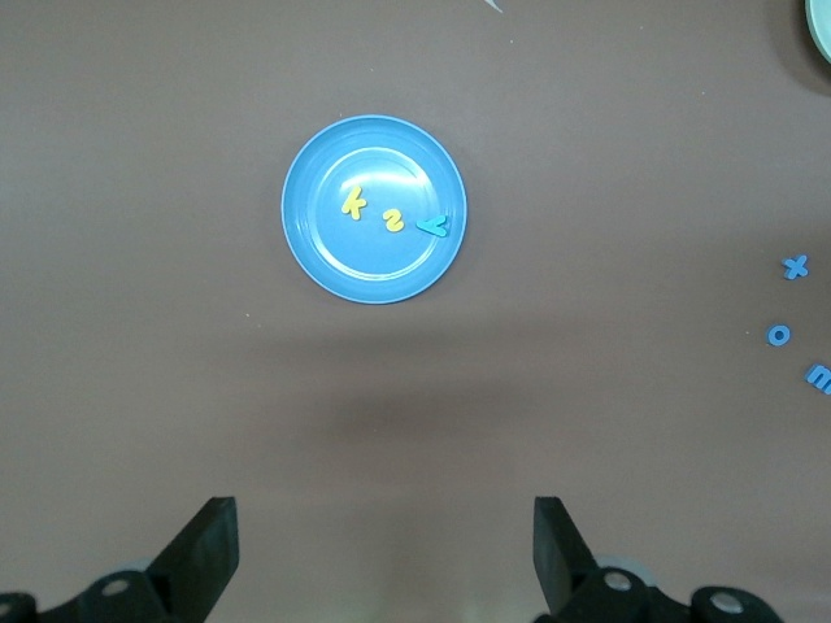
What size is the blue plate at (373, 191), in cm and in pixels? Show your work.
Actual size ≈ 19.9 cm
Edges: (373, 116), (373, 303)
Size in the image = 303 - 116 = 187 px
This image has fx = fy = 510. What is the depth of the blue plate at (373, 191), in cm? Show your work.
Distance from the camera = focal length × actual size / size in the image = 510 × 19.9 / 187 = 54.3 cm
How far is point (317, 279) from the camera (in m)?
0.557
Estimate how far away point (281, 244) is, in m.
0.567
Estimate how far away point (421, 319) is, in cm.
58.4
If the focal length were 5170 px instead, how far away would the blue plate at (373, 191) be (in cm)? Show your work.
Distance from the camera = focal length × actual size / size in the image = 5170 × 19.9 / 187 = 550.2 cm
